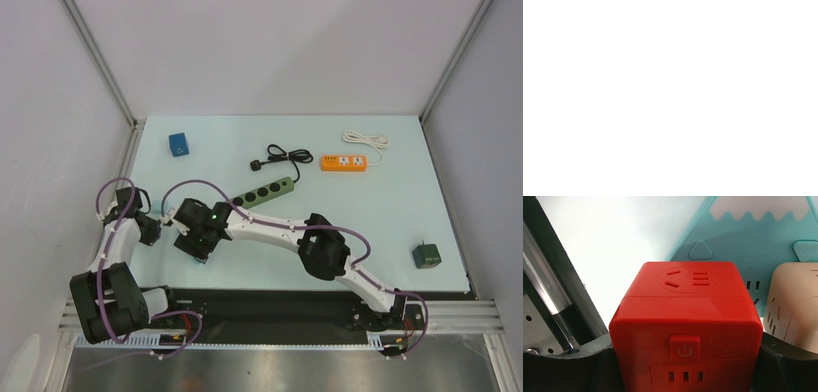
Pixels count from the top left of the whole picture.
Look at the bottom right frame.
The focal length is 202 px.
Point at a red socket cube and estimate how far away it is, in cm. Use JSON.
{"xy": [686, 312], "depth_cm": 7.8}
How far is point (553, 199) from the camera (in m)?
0.16
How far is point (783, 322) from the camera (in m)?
0.12
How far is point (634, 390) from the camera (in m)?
0.09
